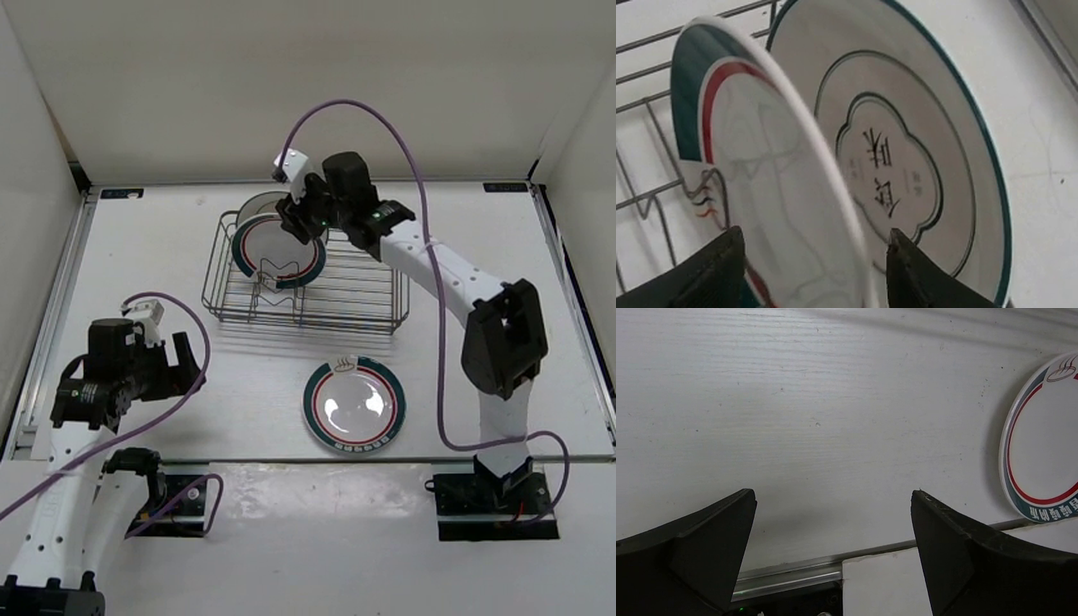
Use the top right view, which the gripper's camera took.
<question>How much lateral travel brings the tool tip in line with the back plate near (891, 177)?</question>
<answer>right 3.6 centimeters</answer>
<question>Would the hand remain short of the back plate near (891, 177) following a 20 centimeters forward move along its axis?</question>
<answer>no</answer>
